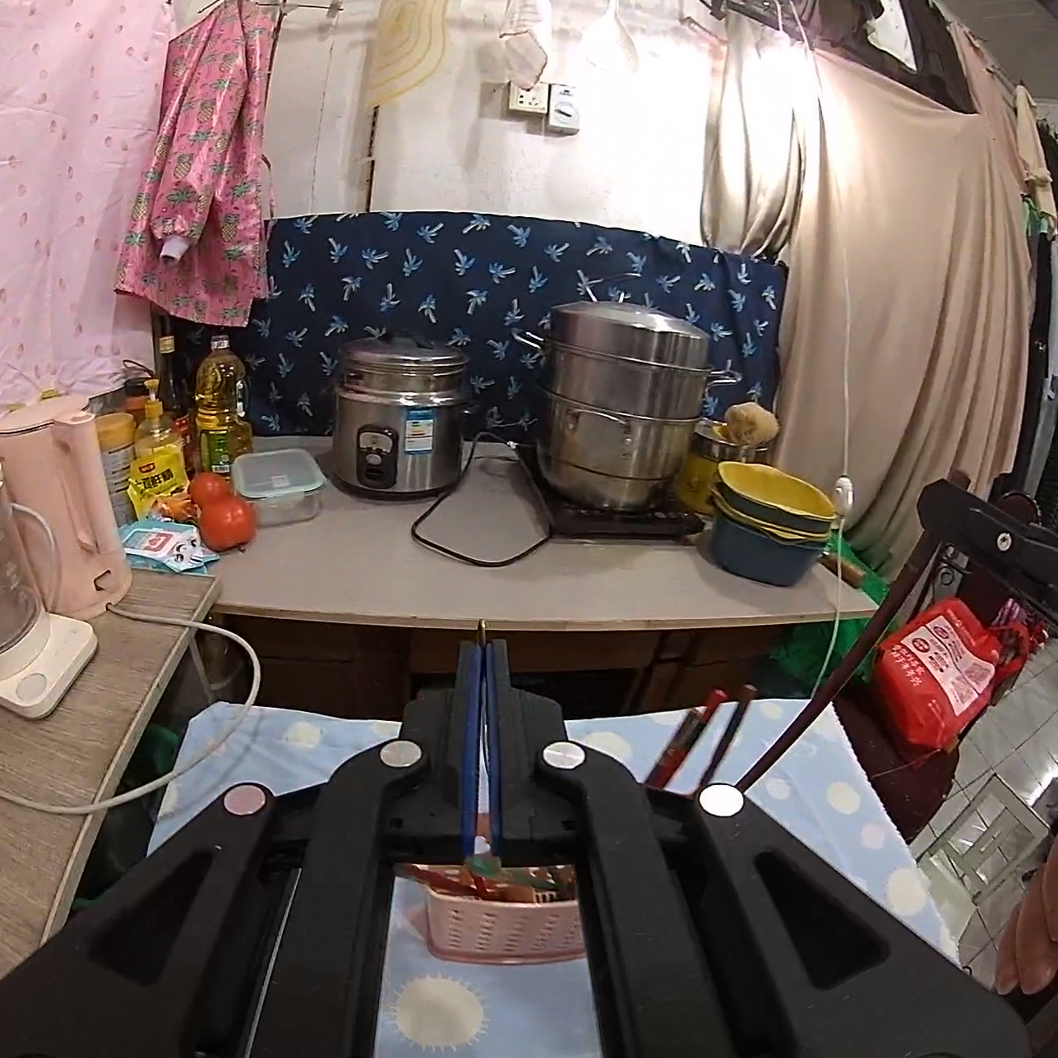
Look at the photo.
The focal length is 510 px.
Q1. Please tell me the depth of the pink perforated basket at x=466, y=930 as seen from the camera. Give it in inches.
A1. 9.3 inches

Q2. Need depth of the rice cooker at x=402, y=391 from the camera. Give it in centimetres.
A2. 79.2 centimetres

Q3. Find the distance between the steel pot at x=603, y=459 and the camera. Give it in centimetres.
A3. 76.9 centimetres

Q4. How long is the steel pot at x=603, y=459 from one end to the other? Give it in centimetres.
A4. 23.9 centimetres

